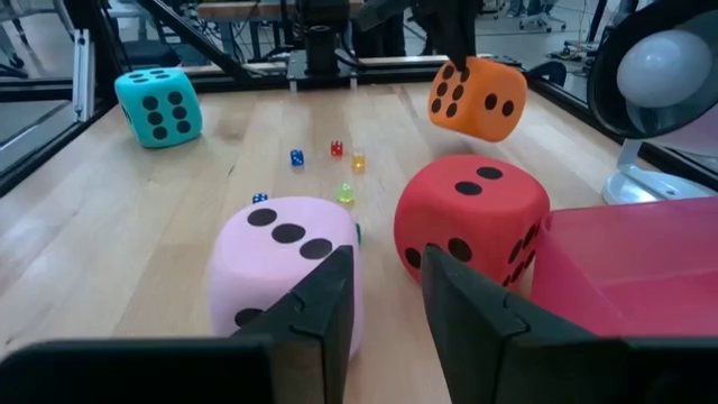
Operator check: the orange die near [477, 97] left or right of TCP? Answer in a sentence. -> To reach the orange die near [477, 97], the hand has to go right.
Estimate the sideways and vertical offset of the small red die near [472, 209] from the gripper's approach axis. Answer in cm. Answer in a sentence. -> To line the gripper up with the small red die near [472, 209] in its own frame, it should move 5.7 cm to the right and 2.4 cm down.
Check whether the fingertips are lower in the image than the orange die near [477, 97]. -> Yes.
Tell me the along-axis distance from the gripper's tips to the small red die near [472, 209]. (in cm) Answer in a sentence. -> The remaining forward travel before the fingers are even with the small red die near [472, 209] is 10.2 cm.
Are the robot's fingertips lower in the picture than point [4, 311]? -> No.
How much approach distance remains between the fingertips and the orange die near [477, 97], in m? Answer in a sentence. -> The remaining forward travel before the fingers are even with the orange die near [477, 97] is 0.301 m.
